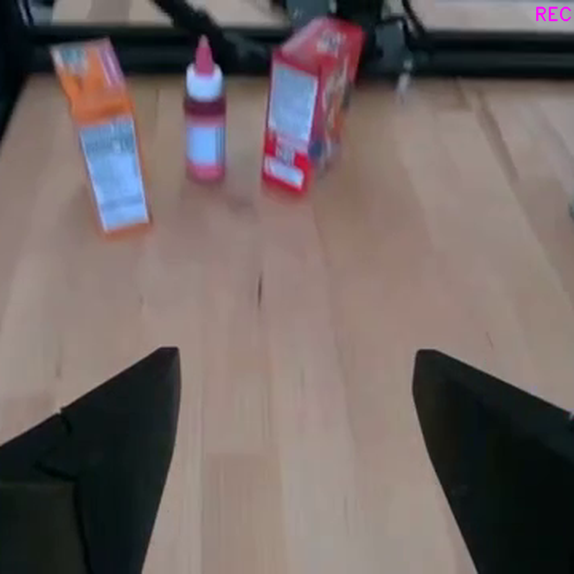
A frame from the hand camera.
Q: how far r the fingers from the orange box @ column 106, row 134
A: 284 mm
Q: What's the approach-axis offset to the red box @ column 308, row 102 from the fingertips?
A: 303 mm
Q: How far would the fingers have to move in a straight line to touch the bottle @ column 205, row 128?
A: 341 mm
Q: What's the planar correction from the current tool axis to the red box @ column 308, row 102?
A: 28 mm right; 46 mm up
